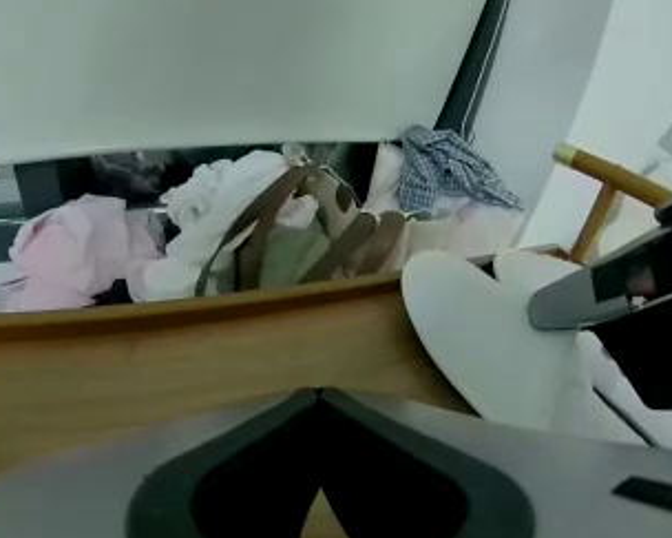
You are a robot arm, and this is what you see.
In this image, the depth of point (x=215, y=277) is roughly 452 millimeters.
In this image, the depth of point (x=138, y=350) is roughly 176 millimeters.
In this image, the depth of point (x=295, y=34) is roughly 469 millimeters.
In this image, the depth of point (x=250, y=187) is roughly 490 millimeters.
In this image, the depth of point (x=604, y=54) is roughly 460 millimeters.
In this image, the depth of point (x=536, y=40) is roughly 549 millimeters.
